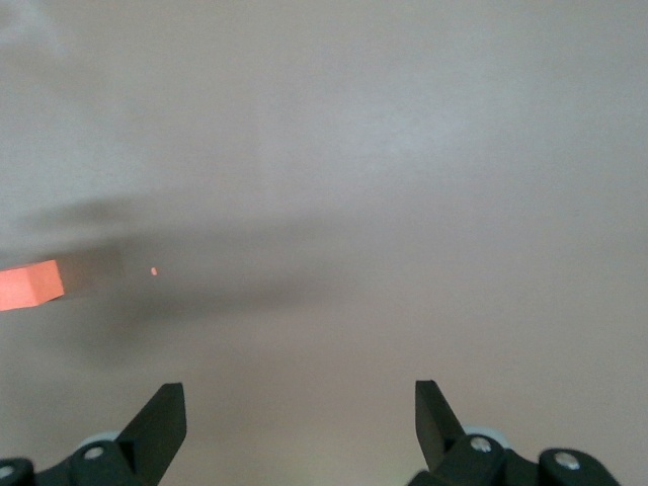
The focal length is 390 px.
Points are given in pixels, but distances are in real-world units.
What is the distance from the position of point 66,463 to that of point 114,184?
576mm

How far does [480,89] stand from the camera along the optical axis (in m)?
0.559

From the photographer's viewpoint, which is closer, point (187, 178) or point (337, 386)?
point (187, 178)

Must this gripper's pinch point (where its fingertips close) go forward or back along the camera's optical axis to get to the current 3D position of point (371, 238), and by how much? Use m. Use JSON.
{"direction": "forward", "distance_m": 0.439}

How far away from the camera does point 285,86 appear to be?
567 millimetres

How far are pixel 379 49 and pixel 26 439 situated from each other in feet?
2.867

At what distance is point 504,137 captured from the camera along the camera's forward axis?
57.0 cm

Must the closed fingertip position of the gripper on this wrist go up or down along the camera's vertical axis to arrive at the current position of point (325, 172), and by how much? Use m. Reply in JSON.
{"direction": "up", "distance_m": 0.167}

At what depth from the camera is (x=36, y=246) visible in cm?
62.0

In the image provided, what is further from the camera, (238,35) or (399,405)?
(399,405)

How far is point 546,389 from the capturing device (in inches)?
25.16

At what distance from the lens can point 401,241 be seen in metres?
0.602

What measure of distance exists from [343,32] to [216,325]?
48.4 centimetres

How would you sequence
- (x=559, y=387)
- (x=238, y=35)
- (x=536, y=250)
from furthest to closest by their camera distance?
(x=559, y=387)
(x=536, y=250)
(x=238, y=35)

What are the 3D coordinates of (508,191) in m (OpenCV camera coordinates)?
(0.273, -0.079, 0.584)

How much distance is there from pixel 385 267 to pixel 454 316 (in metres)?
0.136

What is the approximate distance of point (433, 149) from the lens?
1.890 feet

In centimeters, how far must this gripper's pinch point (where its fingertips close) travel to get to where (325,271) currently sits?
45.1

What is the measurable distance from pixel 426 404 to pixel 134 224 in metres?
0.590

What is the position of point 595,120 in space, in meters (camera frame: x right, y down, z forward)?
(0.390, -0.179, 0.562)

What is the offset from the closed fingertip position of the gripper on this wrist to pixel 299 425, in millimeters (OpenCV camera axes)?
(-36, 249, 500)

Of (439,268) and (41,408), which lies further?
(41,408)

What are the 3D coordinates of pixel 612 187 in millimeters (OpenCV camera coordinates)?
(425, -85, 578)

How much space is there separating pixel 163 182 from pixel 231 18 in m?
0.258

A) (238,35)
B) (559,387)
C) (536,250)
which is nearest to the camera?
(238,35)

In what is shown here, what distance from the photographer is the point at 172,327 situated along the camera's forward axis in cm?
63.8

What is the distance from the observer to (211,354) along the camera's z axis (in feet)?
2.117
